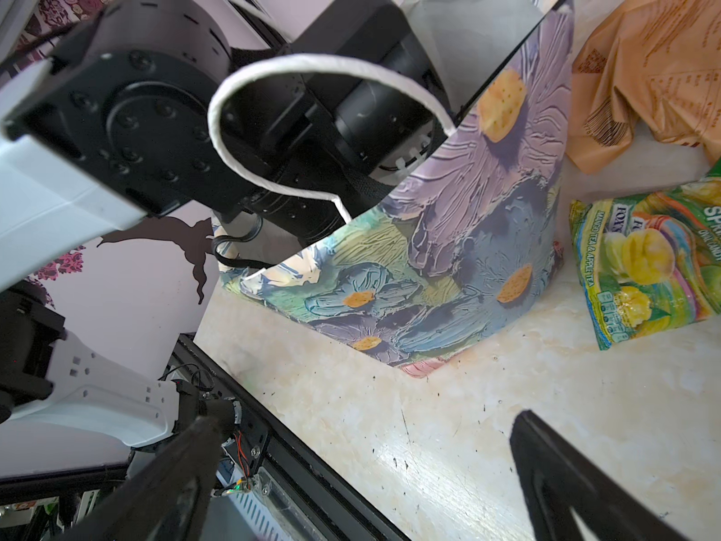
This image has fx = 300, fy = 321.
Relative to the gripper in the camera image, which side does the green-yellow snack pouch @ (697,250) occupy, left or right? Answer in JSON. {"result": "right"}
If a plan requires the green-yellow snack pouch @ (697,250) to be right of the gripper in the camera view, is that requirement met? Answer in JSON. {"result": "yes"}
